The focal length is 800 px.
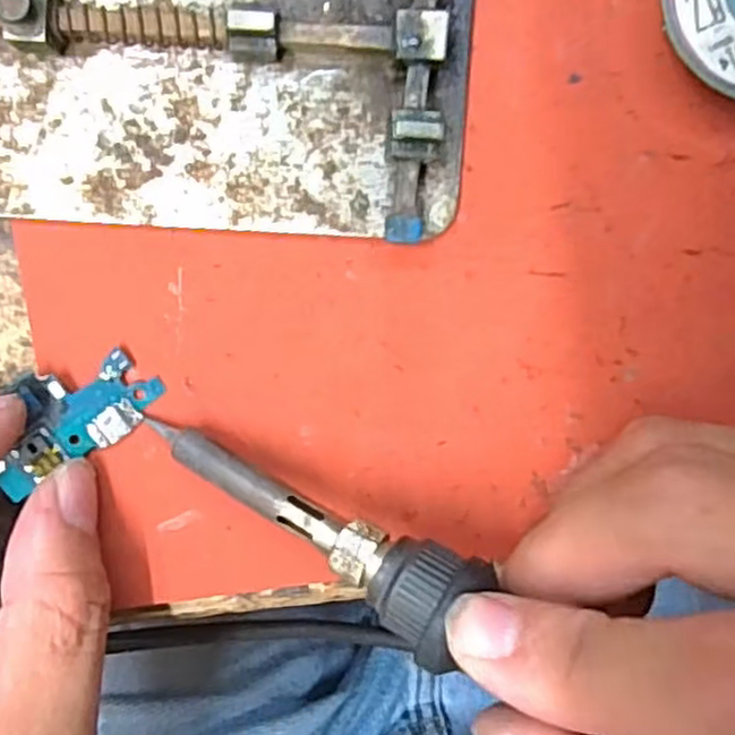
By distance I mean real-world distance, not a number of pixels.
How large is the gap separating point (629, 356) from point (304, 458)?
0.252ft

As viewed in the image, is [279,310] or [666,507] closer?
[666,507]

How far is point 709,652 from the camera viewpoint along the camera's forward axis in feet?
0.40

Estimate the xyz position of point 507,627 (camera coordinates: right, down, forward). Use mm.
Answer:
(24, 44, 140)

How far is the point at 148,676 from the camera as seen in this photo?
0.997 feet

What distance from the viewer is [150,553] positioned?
18.6 cm

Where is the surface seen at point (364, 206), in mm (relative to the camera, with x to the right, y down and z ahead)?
(-1, -35, 178)

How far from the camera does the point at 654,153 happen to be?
0.599 ft

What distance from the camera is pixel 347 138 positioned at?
177mm

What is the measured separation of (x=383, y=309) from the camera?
184 mm

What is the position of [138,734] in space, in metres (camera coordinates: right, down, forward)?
(-0.088, 0.140, 0.301)

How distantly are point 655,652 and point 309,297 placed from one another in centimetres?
10.0

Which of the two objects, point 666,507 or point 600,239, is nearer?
point 666,507

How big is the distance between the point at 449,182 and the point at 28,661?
13.2 cm

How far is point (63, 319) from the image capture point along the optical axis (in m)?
0.18

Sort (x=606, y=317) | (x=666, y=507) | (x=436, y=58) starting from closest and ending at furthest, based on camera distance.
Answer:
(x=666, y=507) → (x=436, y=58) → (x=606, y=317)

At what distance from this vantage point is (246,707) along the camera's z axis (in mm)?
323

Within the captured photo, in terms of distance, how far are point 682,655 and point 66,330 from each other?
0.456 ft

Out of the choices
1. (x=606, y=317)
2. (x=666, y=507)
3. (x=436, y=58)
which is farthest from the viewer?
(x=606, y=317)

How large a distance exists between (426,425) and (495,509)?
0.03 metres

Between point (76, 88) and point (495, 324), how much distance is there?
10.7 centimetres

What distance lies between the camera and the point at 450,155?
0.583ft
